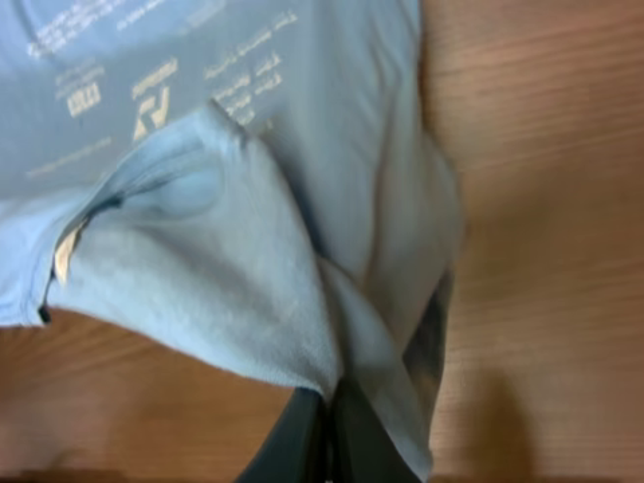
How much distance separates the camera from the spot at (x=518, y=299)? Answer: 0.33 m
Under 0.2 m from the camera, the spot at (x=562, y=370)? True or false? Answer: false
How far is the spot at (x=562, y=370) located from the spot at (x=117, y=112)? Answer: 0.44 m
